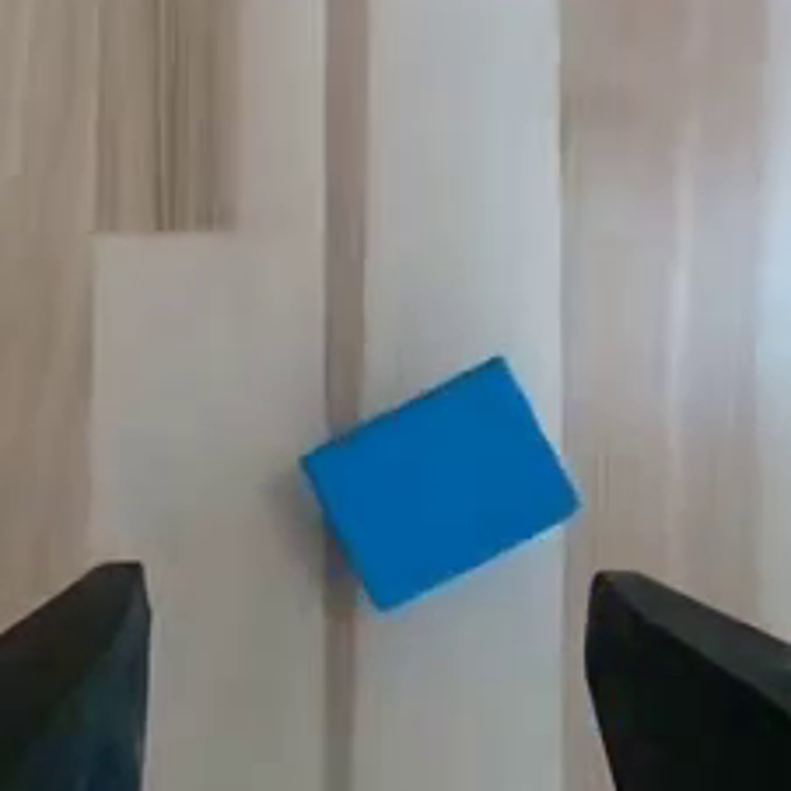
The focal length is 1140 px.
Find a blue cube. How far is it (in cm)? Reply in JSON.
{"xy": [439, 484], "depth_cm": 19.1}
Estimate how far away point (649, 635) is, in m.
0.09
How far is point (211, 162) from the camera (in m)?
0.21
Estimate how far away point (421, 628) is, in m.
0.21
